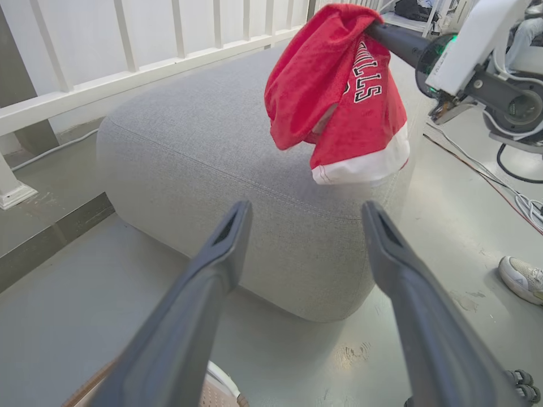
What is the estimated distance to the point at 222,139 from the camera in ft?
1.401

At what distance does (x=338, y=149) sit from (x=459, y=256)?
2.362ft

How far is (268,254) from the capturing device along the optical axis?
0.407m

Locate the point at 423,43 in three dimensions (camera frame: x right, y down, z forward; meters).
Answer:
(0.115, -0.122, 0.194)

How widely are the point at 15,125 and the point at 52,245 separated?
0.854 feet

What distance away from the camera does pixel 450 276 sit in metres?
0.689

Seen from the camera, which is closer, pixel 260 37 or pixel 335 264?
pixel 335 264

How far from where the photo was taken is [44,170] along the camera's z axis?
0.725 metres

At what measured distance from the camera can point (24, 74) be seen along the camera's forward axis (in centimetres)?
71.1

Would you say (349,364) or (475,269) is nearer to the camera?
(349,364)

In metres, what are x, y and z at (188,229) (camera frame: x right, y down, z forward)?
(-0.135, 0.043, 0.468)

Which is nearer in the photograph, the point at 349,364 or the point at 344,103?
the point at 344,103

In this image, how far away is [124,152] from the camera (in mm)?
463

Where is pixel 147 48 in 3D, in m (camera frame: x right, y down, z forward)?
(-0.462, -0.582, 1.041)

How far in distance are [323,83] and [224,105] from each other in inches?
11.07

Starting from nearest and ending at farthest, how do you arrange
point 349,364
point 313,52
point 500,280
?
point 313,52 → point 349,364 → point 500,280

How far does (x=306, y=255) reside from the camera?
37.9 cm

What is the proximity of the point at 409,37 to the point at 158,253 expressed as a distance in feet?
2.091

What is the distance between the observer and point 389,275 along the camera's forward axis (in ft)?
0.257

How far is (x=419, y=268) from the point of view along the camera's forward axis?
72 mm

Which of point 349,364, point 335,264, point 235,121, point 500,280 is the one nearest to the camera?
point 335,264

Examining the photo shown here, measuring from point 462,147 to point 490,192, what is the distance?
0.347m

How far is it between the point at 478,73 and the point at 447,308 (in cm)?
18.0
